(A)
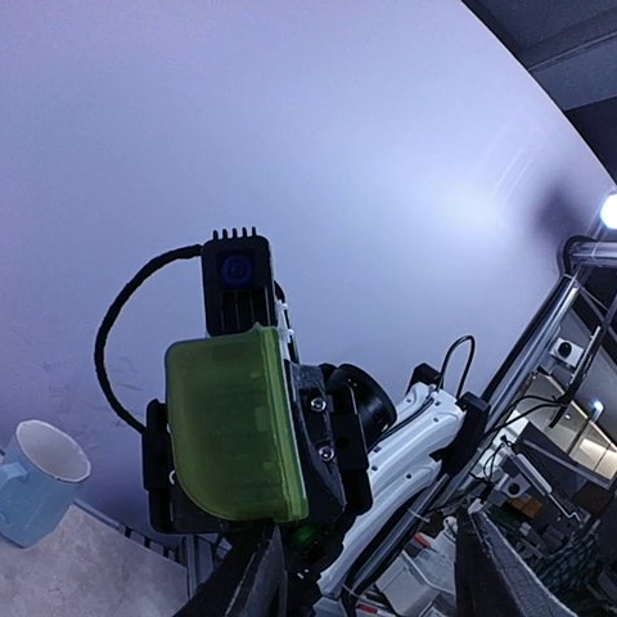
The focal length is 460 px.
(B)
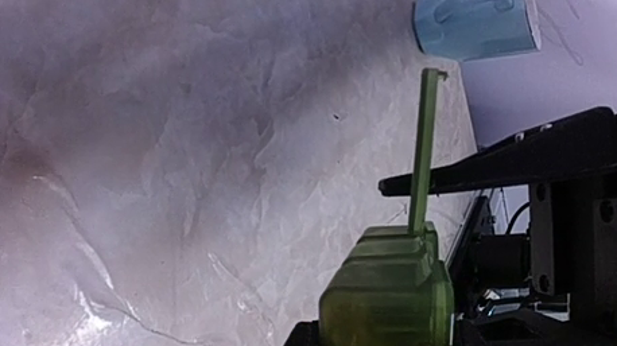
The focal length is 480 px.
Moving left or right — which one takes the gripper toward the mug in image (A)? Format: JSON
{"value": "left"}
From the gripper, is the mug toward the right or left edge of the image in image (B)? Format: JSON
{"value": "right"}
